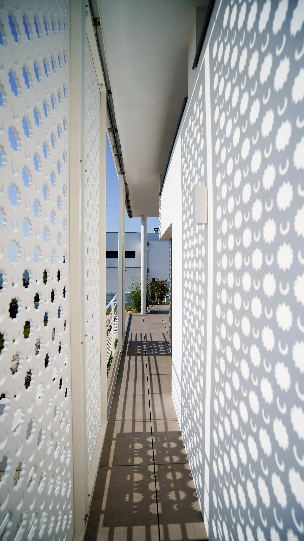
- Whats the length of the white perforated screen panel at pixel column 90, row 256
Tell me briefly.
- My estimate is 2.54 m.
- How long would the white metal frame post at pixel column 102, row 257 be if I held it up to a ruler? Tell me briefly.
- Somewhere around 2.36 m.
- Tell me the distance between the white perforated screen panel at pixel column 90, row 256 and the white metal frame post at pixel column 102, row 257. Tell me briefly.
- Straight line: 0.33 m.
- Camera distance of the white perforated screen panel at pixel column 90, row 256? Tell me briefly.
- It's 1.88 m away.
